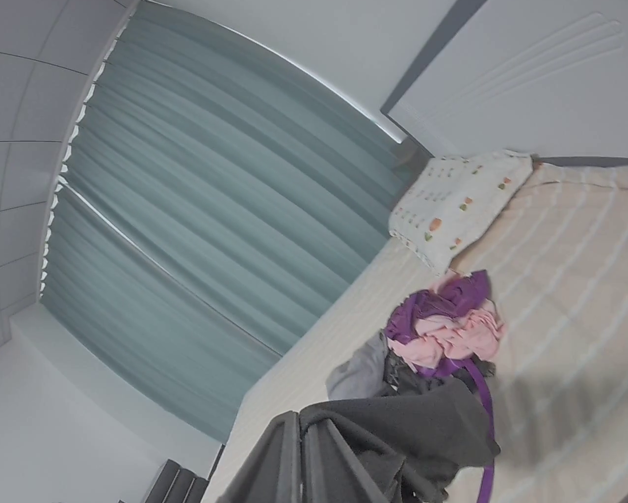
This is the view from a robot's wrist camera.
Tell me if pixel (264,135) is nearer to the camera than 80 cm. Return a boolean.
False
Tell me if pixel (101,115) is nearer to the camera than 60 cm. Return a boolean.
False
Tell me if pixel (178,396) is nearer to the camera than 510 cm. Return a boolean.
True
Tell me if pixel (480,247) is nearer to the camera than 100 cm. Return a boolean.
True
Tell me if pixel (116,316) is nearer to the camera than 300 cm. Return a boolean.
True
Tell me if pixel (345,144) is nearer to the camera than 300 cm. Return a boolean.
True
